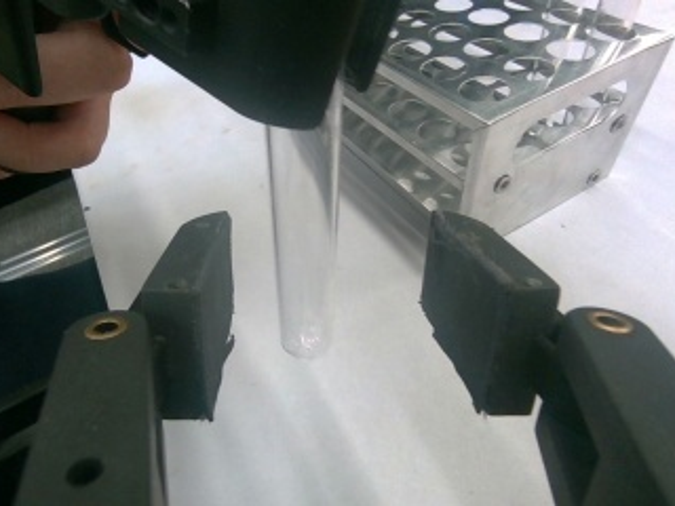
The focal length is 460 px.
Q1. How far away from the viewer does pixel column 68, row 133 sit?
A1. 0.145 m.

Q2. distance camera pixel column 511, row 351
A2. 0.081 m.

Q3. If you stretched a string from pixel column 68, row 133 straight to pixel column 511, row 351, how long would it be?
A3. 0.147 m.

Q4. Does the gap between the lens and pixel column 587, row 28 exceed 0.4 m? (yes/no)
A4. No.

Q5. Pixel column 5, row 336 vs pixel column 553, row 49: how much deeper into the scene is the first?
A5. 0.066 m.

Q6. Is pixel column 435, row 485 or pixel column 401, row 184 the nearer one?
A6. Pixel column 435, row 485.

